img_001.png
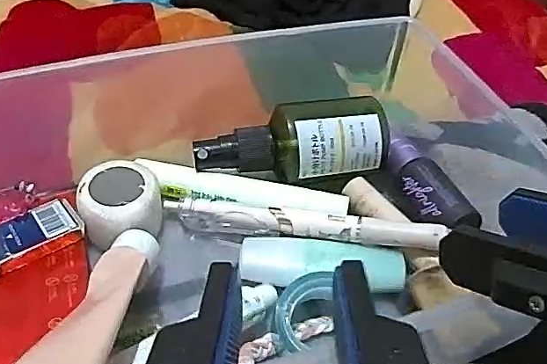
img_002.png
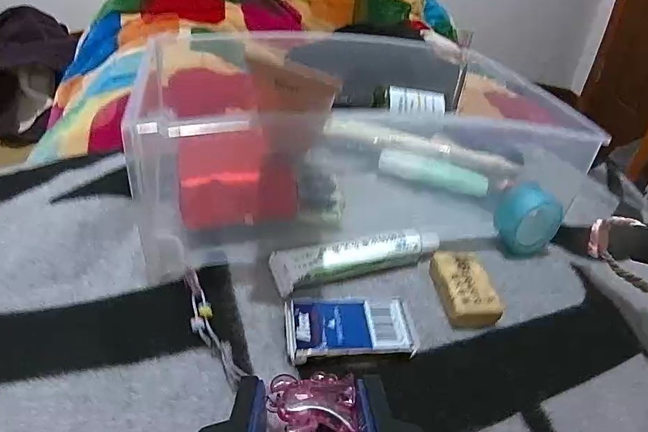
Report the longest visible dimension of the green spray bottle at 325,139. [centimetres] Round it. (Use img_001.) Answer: 9
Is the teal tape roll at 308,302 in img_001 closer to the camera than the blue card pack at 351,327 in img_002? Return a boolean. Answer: false
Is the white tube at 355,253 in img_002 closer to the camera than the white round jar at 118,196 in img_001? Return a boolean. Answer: true
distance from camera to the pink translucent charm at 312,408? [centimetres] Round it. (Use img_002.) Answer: 12
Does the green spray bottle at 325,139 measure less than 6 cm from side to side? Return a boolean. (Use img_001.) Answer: true
